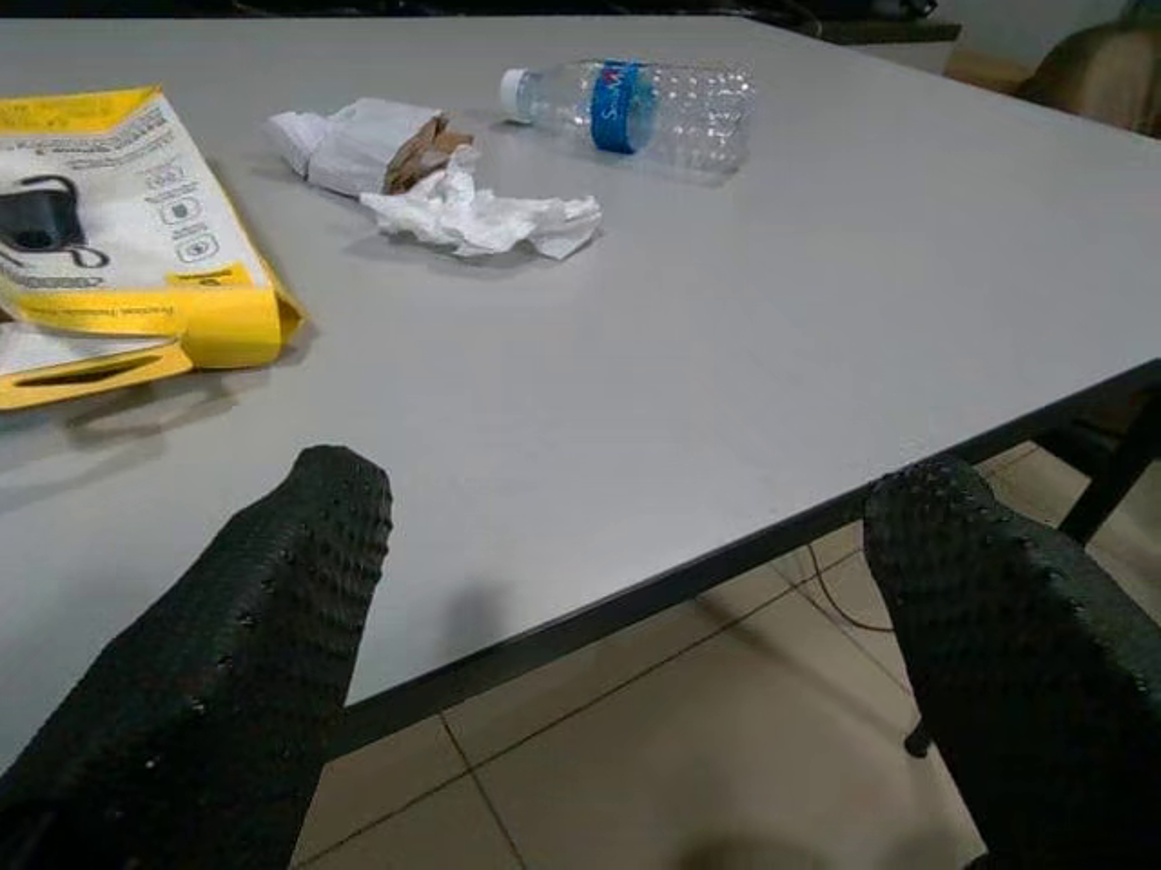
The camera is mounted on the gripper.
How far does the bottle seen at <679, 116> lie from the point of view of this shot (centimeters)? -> 41.3 cm
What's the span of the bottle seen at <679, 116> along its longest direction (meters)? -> 0.148 m
